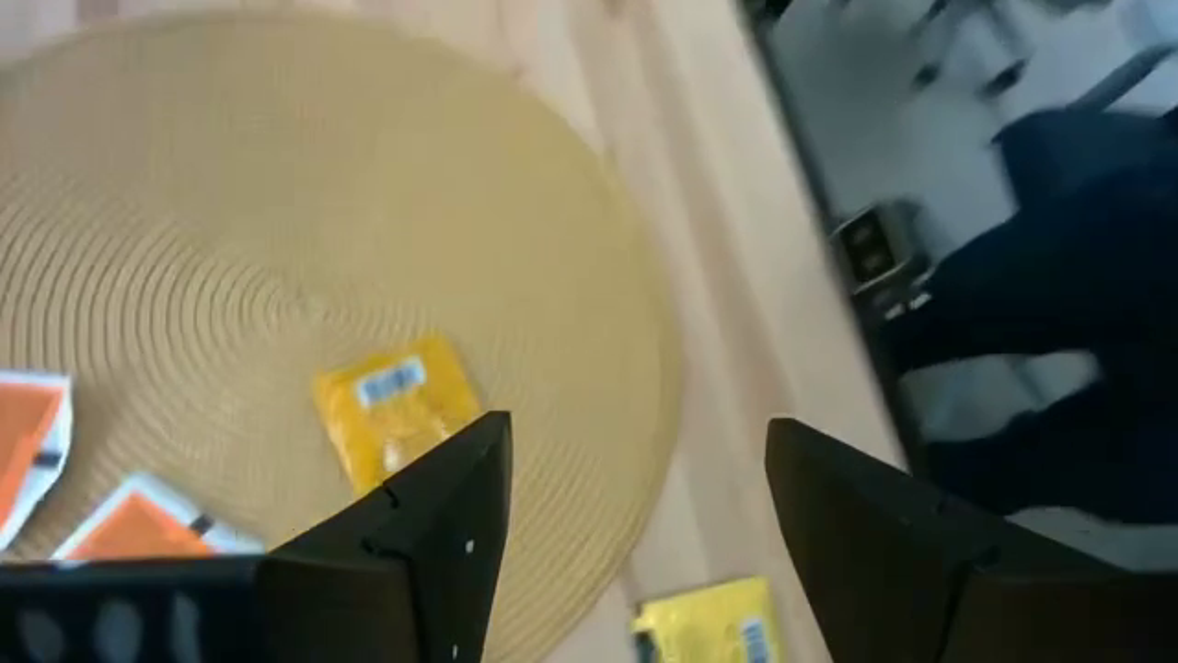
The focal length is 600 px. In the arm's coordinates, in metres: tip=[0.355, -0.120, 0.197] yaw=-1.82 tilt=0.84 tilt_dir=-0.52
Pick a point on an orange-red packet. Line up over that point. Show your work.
Orange-red packet: pixel (34, 395)
Spot straight below the gripper: (501, 549)
Gap right in the picture ≈ -0.191 m
Gap up in the picture ≈ 0.049 m
Picture right, in the arm's axes = (cos(yaw), sin(yaw)) = (cos(-1.82), sin(-1.82)) = (-0.247, -0.969)
Picture up, in the arm's axes = (-sin(yaw), cos(yaw)) = (0.969, -0.247)
Move = gap right × picture right + gap up × picture up = -0.191 × (-0.247, -0.969) + 0.049 × (0.969, -0.247) = (0.095, 0.173) m
Goal = tip + move = (0.355, -0.120) + (0.095, 0.173) = (0.450, 0.053) m
Length of the move = √(0.095² + 0.173²) = 0.197 m
Lined up before the move (within 0.02 m)? 0.197 ≥ 0.02, so no
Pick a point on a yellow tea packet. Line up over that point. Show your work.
Yellow tea packet: pixel (394, 402)
Spot straight below the gripper: (501, 549)
Gap right in the picture ≈ -0.055 m
Gap up in the picture ≈ 0.061 m
Picture right, in the arm's axes = (cos(yaw), sin(yaw)) = (cos(-1.82), sin(-1.82)) = (-0.247, -0.969)
Picture up, in the arm's axes = (-sin(yaw), cos(yaw)) = (0.969, -0.247)
Move = gap right × picture right + gap up × picture up = -0.055 × (-0.247, -0.969) + 0.061 × (0.969, -0.247) = (0.073, 0.038) m
Goal = tip + move = (0.355, -0.120) + (0.073, 0.038) = (0.428, -0.082) m
Length of the move = √(0.073² + 0.038²) = 0.082 m
Lined up before the move (within 0.02 m)? 0.082 ≥ 0.02, so no
